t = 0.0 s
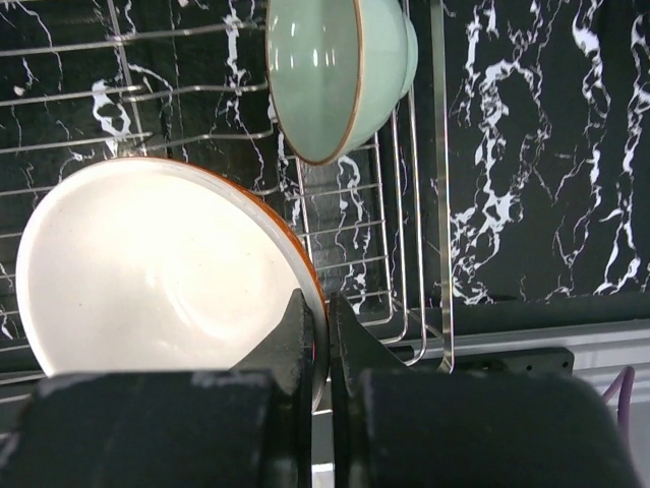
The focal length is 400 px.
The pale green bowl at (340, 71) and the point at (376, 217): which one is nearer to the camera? the pale green bowl at (340, 71)
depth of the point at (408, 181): 34 cm
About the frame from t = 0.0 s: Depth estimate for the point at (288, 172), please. 33 cm
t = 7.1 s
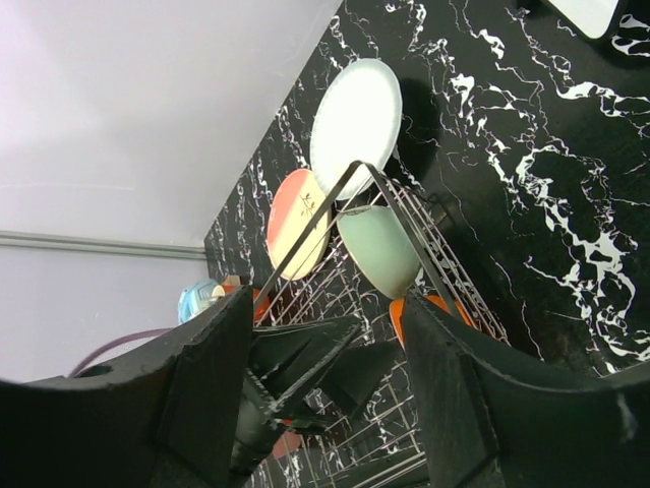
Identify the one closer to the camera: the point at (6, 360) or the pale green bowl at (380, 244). the pale green bowl at (380, 244)
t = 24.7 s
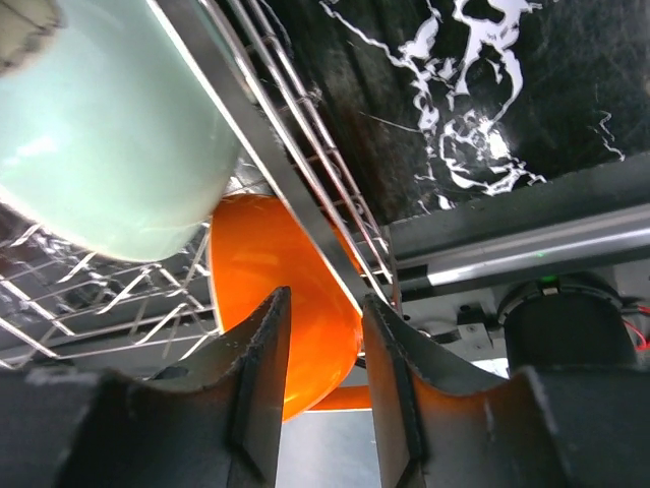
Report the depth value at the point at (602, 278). 22 cm
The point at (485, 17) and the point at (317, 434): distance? 41 cm
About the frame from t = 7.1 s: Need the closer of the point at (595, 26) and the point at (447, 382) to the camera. the point at (447, 382)
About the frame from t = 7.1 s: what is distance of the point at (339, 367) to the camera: 37 cm
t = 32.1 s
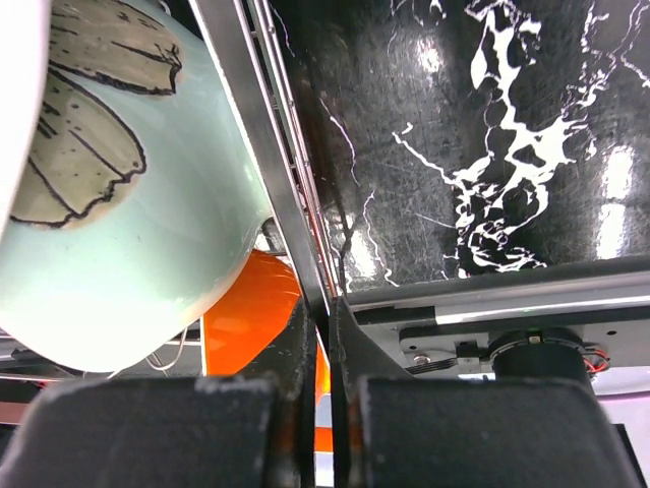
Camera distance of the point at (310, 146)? 21 cm
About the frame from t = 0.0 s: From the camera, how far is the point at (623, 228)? 38 cm
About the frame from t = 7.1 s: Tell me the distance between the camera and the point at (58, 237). 101 cm
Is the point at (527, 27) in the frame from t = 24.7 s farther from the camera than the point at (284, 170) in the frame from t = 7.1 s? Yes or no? no
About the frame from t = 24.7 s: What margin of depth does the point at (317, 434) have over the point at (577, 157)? 24 cm
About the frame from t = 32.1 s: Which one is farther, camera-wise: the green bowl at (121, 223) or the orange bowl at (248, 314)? the orange bowl
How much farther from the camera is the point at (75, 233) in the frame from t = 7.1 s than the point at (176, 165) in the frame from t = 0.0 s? 90 cm
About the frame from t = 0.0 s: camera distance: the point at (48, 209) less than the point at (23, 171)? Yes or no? yes
